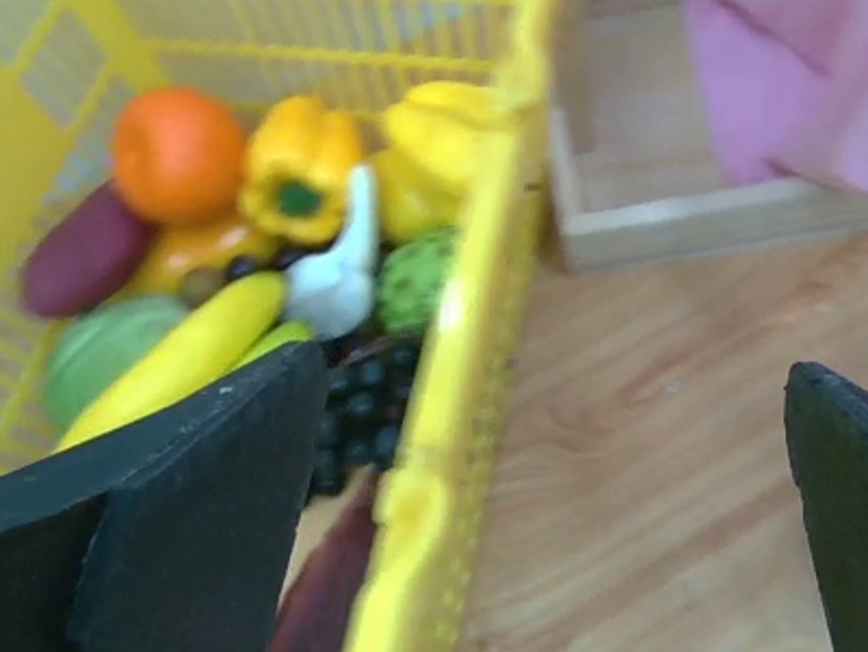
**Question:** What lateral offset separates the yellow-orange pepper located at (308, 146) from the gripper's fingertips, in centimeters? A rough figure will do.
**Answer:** left: 15 centimeters

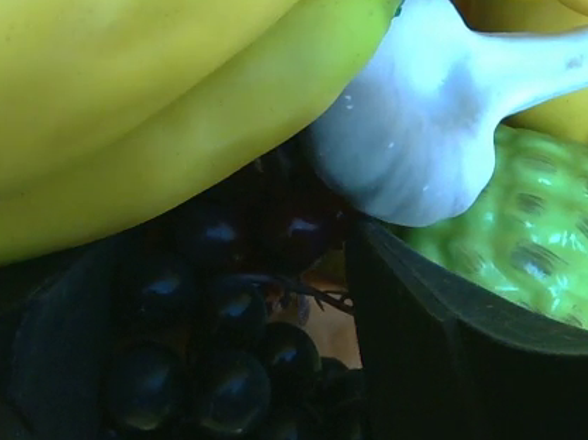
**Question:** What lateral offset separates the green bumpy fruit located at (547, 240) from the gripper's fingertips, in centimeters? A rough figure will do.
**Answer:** right: 8 centimeters

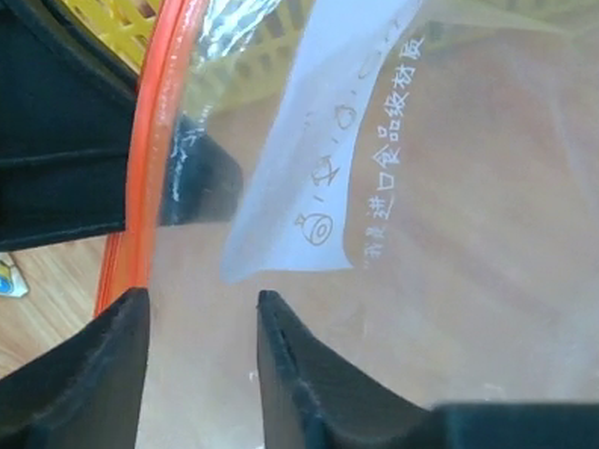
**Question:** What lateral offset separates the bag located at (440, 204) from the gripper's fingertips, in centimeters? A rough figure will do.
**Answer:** right: 13 centimeters

